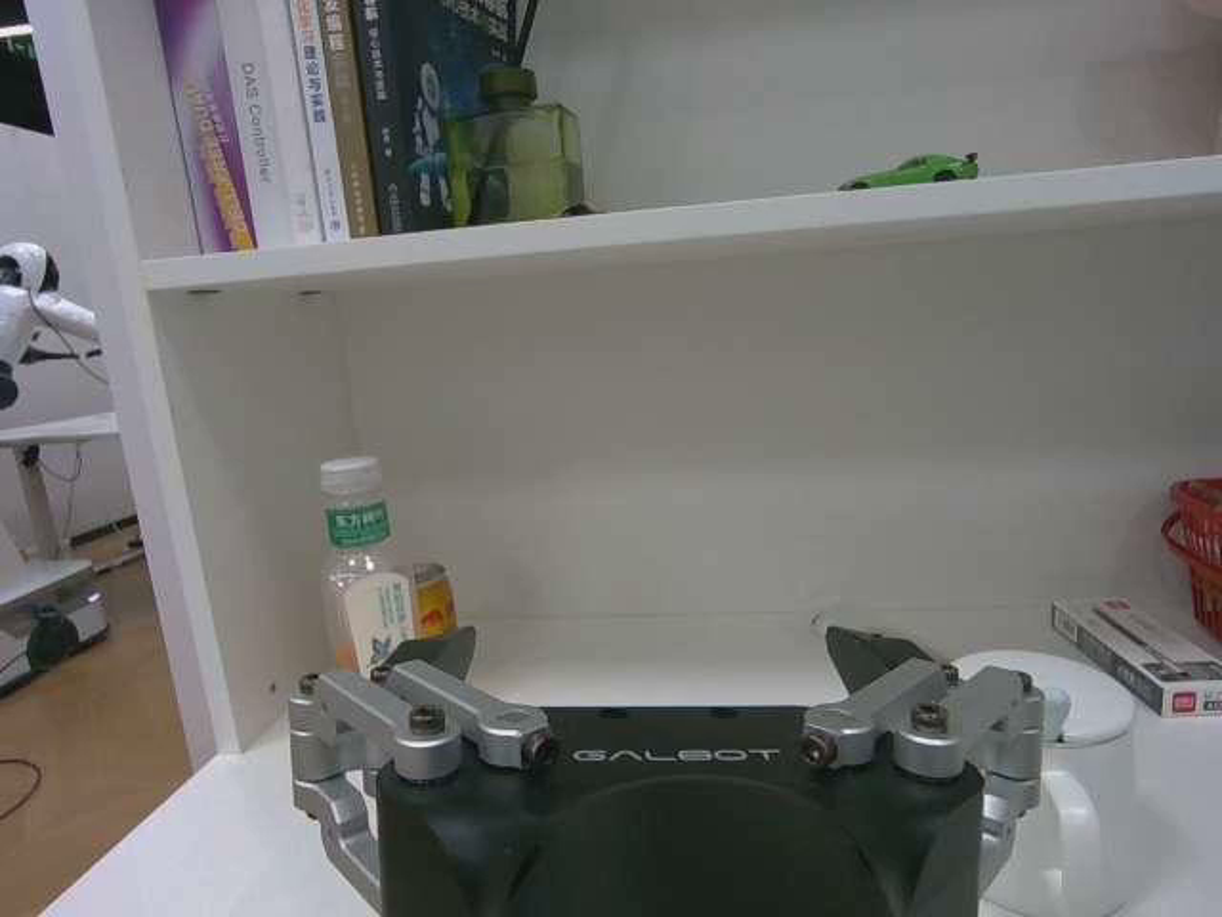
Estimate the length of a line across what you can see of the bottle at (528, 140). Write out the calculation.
Actual span ≈ 9.5 cm
Edge pixels: (447, 148), (578, 136)
Span in pixels = √((578 - 447)² + (148 - 136)²) = 132 px
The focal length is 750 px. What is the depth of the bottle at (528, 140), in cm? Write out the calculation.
Depth = focal length × actual span / span in pixels = 750 × 9.5 / 132 = 54.0 cm
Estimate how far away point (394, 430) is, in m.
0.722
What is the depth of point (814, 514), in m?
0.678
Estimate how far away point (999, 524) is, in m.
0.657
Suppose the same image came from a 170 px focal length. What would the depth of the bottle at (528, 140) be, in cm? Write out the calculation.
Depth = focal length × actual span / span in pixels = 170 × 9.5 / 132 = 12.2 cm
